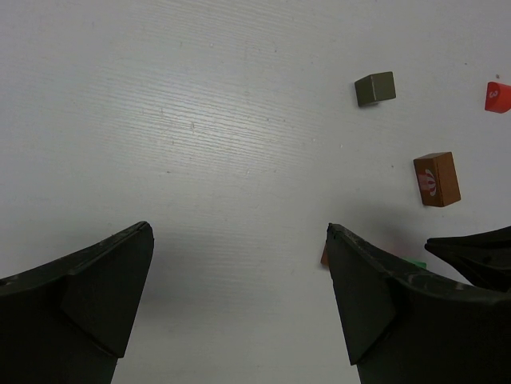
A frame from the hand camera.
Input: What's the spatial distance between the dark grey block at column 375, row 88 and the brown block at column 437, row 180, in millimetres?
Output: About 130 mm
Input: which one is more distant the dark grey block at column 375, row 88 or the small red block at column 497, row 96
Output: The small red block
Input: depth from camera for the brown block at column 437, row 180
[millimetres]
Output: About 359 mm
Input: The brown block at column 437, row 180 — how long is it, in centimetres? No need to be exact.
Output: About 6 cm
